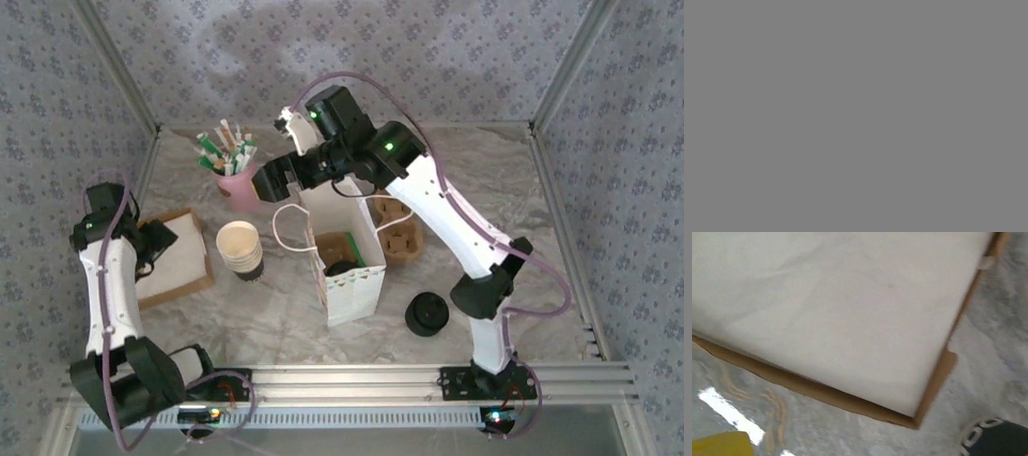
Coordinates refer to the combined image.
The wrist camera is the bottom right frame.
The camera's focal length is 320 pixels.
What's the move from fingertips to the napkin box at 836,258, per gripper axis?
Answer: Left 0.046 meters, then up 0.021 meters, then forward 0.158 meters.
